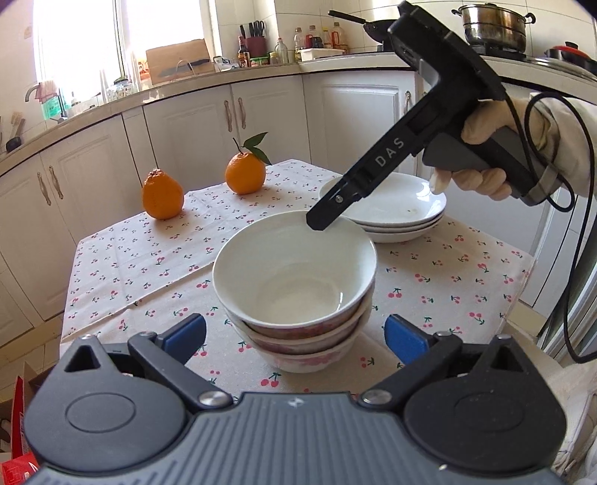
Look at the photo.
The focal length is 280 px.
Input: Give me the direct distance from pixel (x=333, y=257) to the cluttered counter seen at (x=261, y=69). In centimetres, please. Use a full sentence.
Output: A straight line from pixel (x=333, y=257) to the cluttered counter seen at (x=261, y=69) would be 112.8 centimetres long.
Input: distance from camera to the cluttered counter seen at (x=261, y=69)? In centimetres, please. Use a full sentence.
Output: From where the picture was taken, the cluttered counter seen at (x=261, y=69) is about 100.9 centimetres away.
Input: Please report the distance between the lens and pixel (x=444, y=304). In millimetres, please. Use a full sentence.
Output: Seen from the camera, pixel (x=444, y=304) lies at a depth of 250 millimetres.
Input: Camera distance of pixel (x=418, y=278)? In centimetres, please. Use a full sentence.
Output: In camera coordinates, pixel (x=418, y=278) has a depth of 28.7 centimetres.
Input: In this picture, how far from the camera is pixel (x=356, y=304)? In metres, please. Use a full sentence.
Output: In this image, the depth of pixel (x=356, y=304) is roughly 0.154 metres.
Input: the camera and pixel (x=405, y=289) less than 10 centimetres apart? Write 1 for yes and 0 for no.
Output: 0
